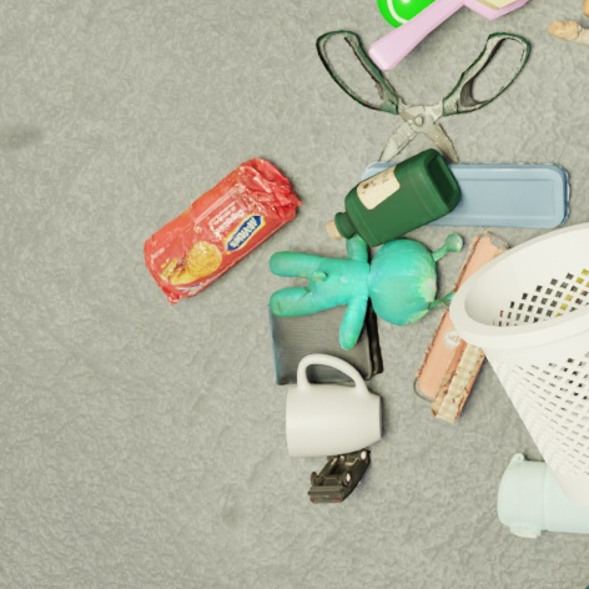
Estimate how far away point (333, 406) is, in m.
1.107
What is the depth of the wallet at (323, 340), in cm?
117.3
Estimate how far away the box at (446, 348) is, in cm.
112.9
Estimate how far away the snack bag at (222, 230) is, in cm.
116.8
